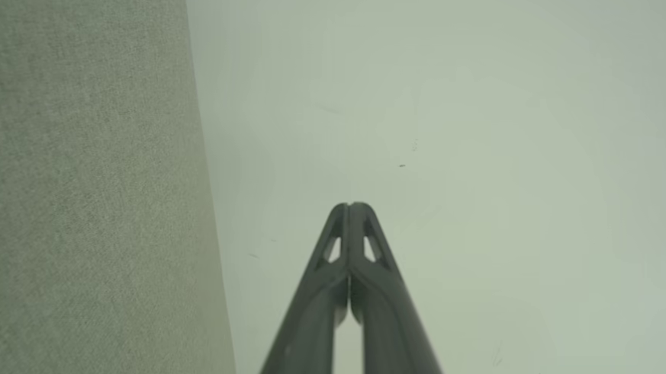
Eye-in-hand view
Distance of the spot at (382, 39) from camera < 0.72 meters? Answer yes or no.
yes
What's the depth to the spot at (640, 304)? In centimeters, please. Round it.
about 61 centimeters
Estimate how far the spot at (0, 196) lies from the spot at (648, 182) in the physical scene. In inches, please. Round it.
about 27 inches
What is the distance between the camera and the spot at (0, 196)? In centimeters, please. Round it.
about 13 centimeters
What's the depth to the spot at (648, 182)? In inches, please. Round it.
about 20 inches
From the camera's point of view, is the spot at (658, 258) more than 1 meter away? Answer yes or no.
no
